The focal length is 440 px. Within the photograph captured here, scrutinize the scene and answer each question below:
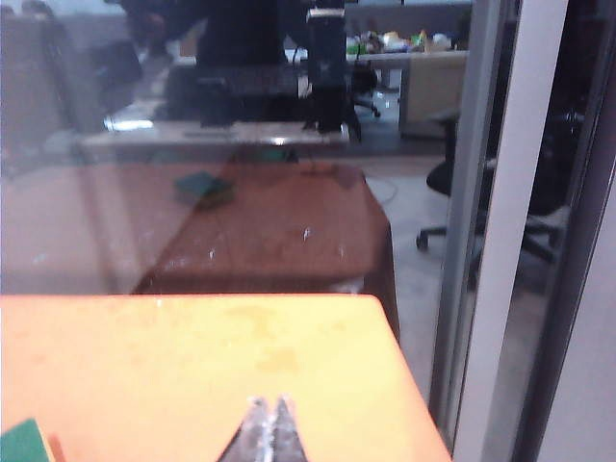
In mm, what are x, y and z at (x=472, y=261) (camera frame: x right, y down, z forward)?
(203, 41, 563)

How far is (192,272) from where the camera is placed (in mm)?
583

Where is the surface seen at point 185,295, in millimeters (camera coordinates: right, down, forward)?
(-165, 84, 563)

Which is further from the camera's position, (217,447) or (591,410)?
(591,410)

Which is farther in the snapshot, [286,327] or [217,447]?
[286,327]

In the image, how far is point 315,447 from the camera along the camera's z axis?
0.335 metres

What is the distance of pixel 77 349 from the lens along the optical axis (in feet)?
1.434

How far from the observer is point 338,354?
42.8cm

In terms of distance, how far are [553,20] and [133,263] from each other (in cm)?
55.4

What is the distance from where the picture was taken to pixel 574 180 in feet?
1.523

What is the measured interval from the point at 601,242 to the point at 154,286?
524mm

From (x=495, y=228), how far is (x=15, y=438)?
44.0 centimetres

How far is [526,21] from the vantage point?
358 millimetres

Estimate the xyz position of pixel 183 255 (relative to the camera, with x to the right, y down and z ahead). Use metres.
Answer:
(-0.186, 0.037, 0.625)

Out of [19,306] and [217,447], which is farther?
[19,306]

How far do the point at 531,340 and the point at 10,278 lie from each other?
2.237ft

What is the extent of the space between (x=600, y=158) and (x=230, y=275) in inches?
17.29

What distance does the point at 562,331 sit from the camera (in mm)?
533

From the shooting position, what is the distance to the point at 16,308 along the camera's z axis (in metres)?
0.502

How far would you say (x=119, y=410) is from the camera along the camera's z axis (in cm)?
36.8

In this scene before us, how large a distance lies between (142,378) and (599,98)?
0.500 m
